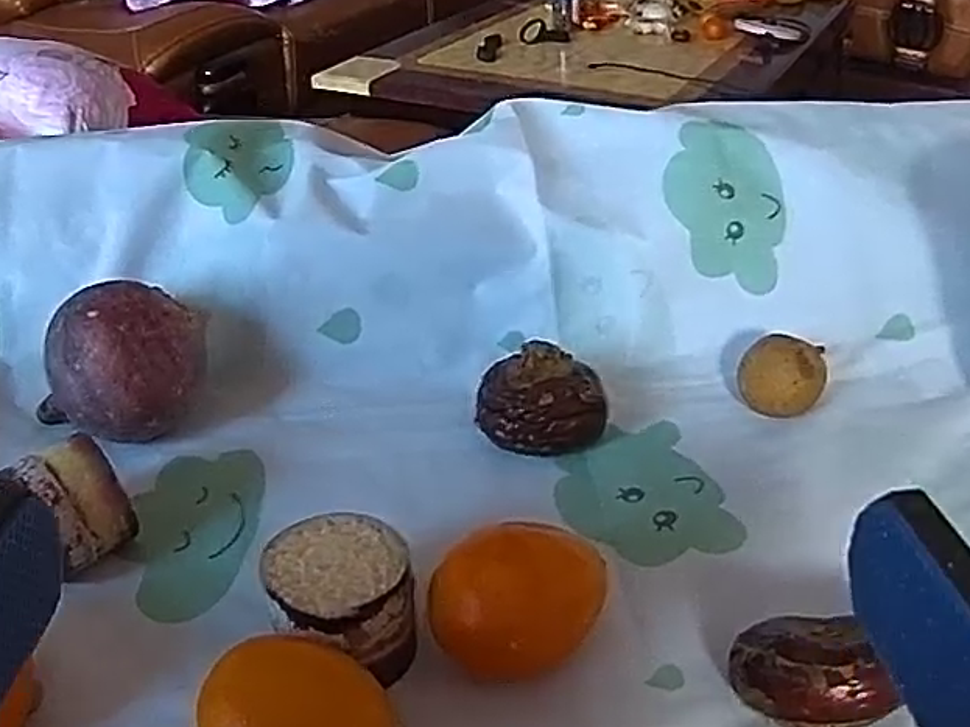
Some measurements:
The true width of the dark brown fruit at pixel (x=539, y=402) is 37 millimetres.
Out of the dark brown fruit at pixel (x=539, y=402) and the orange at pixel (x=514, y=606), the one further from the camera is the dark brown fruit.
